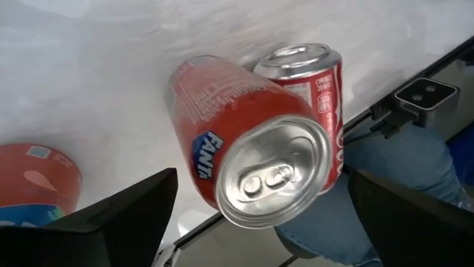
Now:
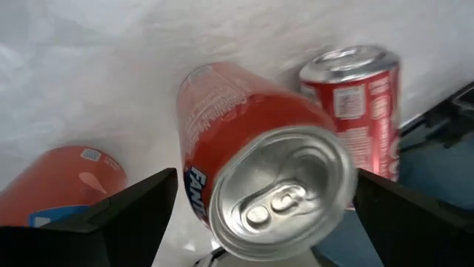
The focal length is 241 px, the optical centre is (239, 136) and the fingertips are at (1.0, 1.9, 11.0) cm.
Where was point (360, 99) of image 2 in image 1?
[308, 94]
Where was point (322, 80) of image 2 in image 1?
[275, 76]
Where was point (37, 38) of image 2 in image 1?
out of view
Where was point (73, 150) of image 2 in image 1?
[18, 147]
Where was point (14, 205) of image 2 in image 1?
out of view
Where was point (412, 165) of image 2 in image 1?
[351, 154]
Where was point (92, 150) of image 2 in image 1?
[41, 147]
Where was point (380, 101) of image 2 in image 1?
[325, 96]
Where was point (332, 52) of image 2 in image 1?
[283, 49]
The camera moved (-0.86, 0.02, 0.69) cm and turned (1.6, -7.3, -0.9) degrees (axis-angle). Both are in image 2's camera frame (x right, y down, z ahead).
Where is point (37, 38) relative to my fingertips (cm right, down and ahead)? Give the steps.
Match in image 1: out of view, so can't triangulate
Estimated depth ~ 14.9 cm
Right of the camera ~ -12.7 cm
Down from the camera ~ -6.1 cm
From the fingertips = (right, down, depth) - fingertips = (-12.7, -6.1, 14.9) - (1.0, 1.9, 11.0) = (-13.7, -8.0, 3.9) cm
Would the fingertips close on that exact spot? no
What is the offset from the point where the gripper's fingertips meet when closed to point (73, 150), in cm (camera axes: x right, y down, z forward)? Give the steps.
Match in image 1: (18, 147)
Lens distortion: small
Without the rotation = (18, 147) rotated by (-1.6, 7.3, 0.9) degrees = (68, 149)
Parallax in x = 68 - 73 = -5 px, too small to triangulate
Estimated depth ~ 16.7 cm
Right of the camera = (x - centre x) * depth / focal length = (73 - 239) * 16.7 / 241 = -11.5 cm
Down from the camera = (y - centre y) * depth / focal length = (150 - 136) * 16.7 / 241 = 1.0 cm
From the fingertips = (right, down, depth) - fingertips = (-11.5, 1.0, 16.7) - (1.0, 1.9, 11.0) = (-12.5, -0.9, 5.7) cm
Would the fingertips close on that exact spot? no
